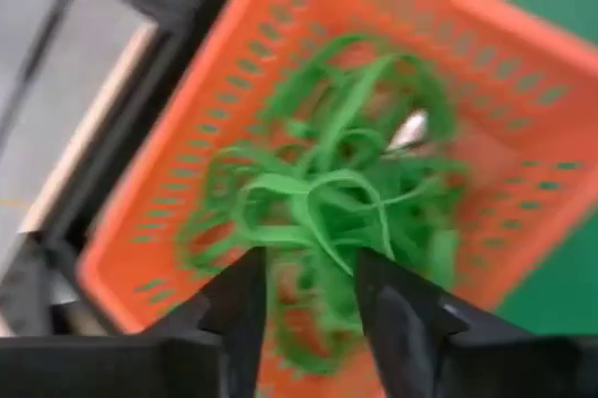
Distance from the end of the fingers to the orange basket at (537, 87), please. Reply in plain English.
The orange basket sits 8.3 cm from the gripper's fingertips.
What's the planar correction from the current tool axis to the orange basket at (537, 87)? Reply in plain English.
In the gripper frame, pointing the fingers straight at the orange basket at (537, 87) calls for a shift of 6.4 cm right and 5.2 cm up.
